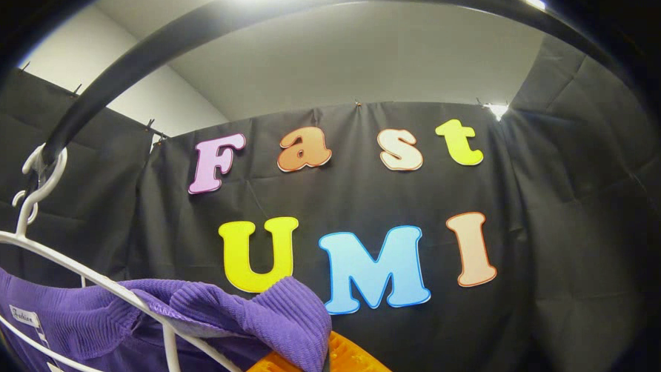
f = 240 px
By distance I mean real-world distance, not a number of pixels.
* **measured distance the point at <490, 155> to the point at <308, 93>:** 2.7m
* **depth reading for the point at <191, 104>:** 2.7m
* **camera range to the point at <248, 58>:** 2.4m
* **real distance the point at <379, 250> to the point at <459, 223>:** 0.3m
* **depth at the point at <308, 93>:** 3.0m
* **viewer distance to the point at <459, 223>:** 0.8m
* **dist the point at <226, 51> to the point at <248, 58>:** 0.3m
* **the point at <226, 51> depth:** 2.2m
